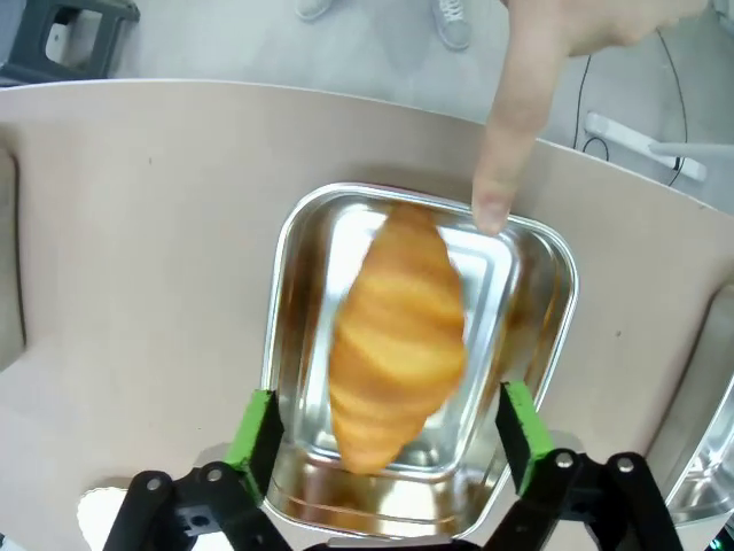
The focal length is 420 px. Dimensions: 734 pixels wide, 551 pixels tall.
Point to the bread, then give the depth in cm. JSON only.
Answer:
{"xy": [396, 334], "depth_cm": 17.9}

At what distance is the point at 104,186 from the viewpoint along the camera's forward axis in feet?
0.70

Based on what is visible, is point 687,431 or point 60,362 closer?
point 687,431

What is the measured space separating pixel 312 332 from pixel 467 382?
96 mm

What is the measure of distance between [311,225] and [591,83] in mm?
1165

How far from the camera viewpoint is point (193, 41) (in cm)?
100.7

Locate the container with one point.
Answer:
[301, 313]

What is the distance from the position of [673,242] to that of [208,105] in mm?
287

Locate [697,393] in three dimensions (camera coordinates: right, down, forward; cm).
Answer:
(21.9, 7.2, 20.5)

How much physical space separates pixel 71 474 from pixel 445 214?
0.39m

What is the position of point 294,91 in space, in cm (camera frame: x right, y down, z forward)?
(-3.8, -10.0, 19.7)

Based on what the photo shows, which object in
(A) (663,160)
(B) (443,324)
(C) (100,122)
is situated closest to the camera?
(B) (443,324)

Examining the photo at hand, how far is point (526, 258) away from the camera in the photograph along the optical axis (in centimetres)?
20.1

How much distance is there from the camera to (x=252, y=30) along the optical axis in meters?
0.99

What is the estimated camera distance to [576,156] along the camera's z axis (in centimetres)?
19.8

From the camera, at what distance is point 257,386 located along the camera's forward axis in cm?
24.5

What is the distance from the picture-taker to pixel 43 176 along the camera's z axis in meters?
0.21

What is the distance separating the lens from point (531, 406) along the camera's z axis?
130 mm
